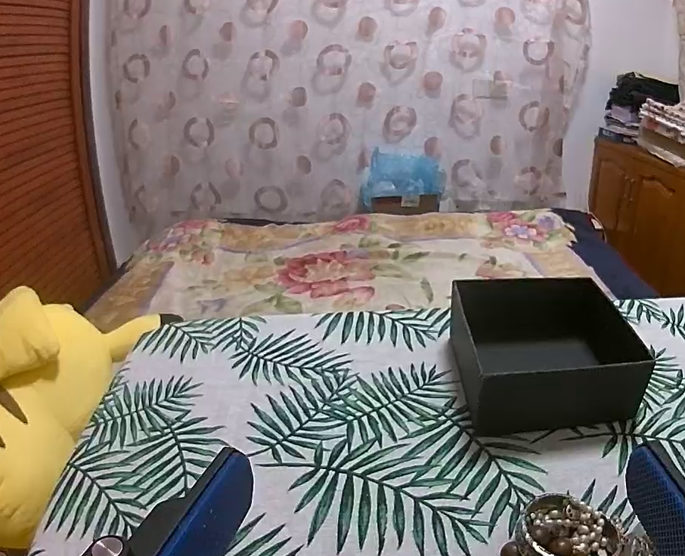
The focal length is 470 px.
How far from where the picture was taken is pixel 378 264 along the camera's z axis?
125.9 cm

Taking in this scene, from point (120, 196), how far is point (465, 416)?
91.03 inches

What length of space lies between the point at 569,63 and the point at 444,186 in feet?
2.901

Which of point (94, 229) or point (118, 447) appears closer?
point (118, 447)

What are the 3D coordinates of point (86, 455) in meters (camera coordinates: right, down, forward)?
(-0.204, 0.127, 0.301)

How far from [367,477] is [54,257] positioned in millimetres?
1094

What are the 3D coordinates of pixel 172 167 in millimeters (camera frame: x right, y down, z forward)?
(-850, -542, 2136)

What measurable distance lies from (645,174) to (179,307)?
182.9 cm

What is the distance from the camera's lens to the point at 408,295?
3.567 ft

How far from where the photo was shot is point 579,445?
0.896ft

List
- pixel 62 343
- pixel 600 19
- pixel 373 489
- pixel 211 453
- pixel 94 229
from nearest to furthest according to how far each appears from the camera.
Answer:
pixel 373 489 → pixel 211 453 → pixel 62 343 → pixel 94 229 → pixel 600 19

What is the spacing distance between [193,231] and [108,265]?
300 millimetres

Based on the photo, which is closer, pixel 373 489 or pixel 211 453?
pixel 373 489

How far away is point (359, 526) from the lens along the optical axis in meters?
0.242

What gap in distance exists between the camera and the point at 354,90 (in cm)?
201.4

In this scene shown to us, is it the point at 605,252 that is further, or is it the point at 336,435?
the point at 605,252

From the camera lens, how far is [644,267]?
171.2 cm

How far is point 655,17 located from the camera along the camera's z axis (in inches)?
67.32

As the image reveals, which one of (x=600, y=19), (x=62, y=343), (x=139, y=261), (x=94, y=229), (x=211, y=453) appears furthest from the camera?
(x=600, y=19)

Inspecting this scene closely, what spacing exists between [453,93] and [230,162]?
1.080 meters

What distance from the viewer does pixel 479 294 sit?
378mm

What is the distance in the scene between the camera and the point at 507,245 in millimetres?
1334

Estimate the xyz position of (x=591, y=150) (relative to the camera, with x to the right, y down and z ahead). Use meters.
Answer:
(1.238, -0.685, 2.077)
